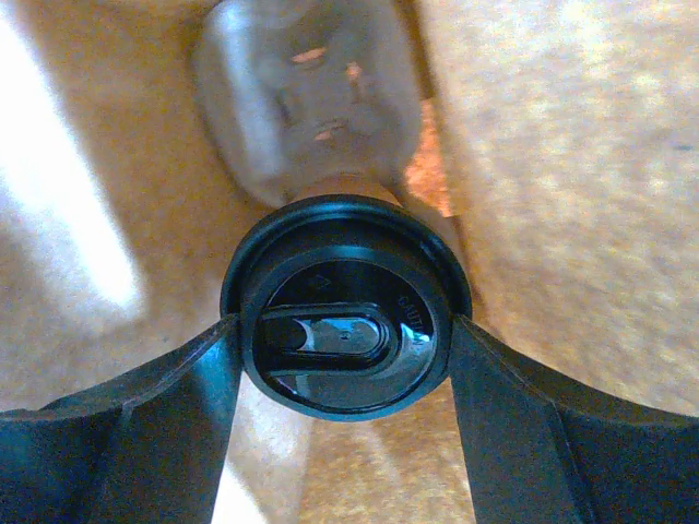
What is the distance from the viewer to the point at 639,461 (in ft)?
0.100
